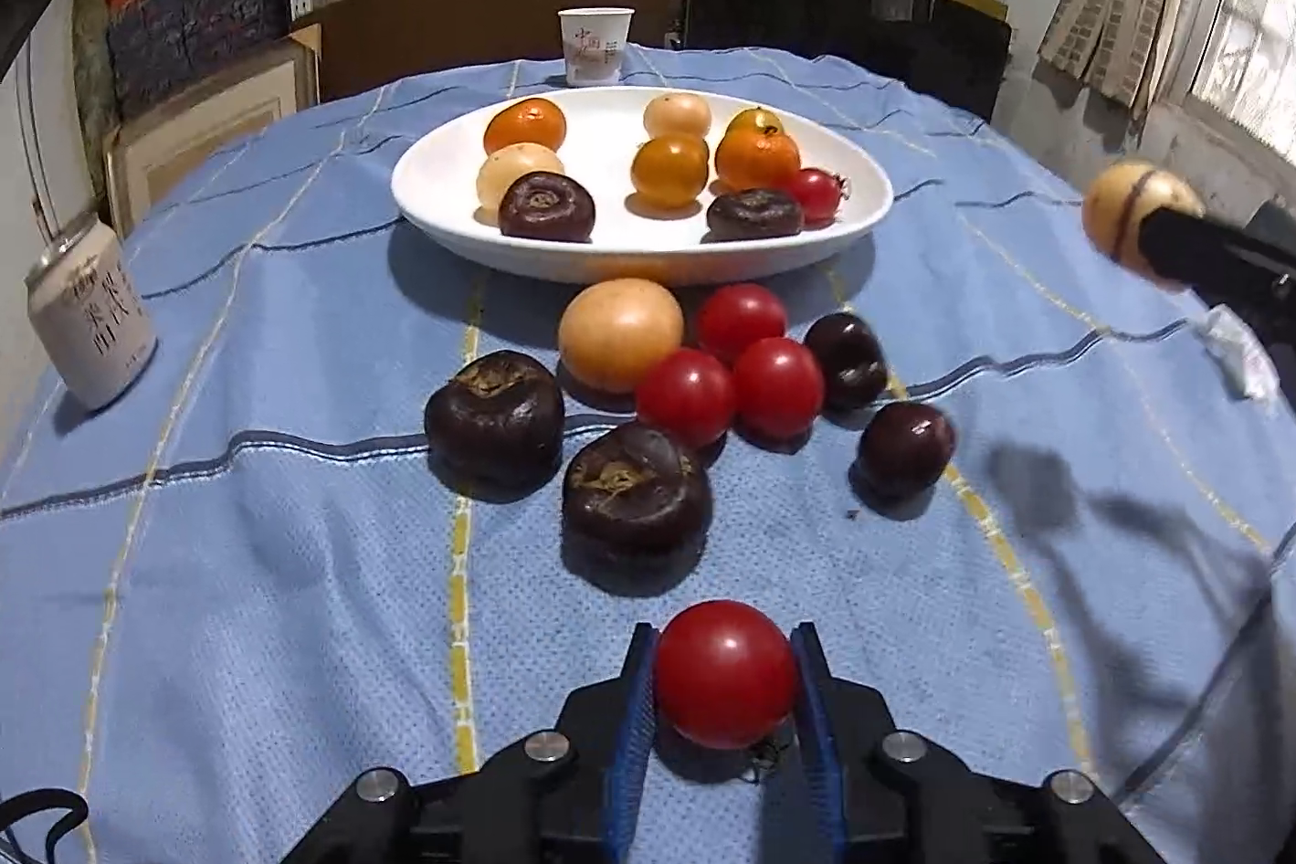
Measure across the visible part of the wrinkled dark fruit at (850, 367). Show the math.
Physical size ≈ 3.3 cm
Edges: (831, 314), (864, 406)
Apparent size = √((864 - 831)² + (406 - 314)²) = 98 px
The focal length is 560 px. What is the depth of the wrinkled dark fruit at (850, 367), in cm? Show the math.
Depth = focal length · physical size / apparent size = 560 · 3.3 / 98 = 18.9 cm
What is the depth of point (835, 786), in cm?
7.2
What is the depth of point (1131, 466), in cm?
19.7
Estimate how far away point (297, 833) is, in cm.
8.8
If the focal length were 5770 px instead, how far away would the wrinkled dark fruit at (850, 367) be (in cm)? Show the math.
Depth = focal length · physical size / apparent size = 5770 · 3.3 / 98 = 194.3 cm
